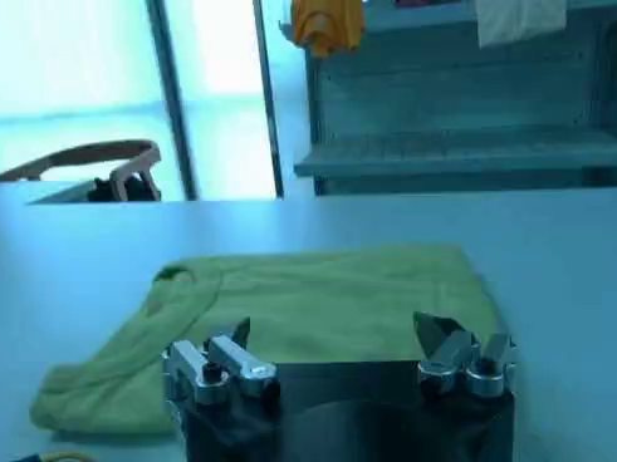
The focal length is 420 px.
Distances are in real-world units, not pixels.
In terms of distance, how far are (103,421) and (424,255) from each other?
249 millimetres

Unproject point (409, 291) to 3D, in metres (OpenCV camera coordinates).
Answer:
(0.074, 0.045, 0.302)

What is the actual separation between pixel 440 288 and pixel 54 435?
0.25 meters

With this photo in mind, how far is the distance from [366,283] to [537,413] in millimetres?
151

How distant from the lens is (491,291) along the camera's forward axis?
289mm

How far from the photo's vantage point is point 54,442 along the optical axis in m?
0.22

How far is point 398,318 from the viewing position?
0.28m

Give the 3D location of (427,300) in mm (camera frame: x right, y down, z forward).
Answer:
(84, 49, 290)

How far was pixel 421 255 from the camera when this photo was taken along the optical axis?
341 mm

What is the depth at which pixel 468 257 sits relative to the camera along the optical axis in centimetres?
33.9

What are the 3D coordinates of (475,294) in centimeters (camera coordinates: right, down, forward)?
(11.6, 4.4, 28.2)

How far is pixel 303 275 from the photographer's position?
1.102 feet

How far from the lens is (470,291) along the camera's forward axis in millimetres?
287

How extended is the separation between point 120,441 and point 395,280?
0.20 meters

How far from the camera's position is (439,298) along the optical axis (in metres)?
0.29

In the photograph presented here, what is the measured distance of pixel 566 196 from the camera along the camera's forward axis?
42.1cm
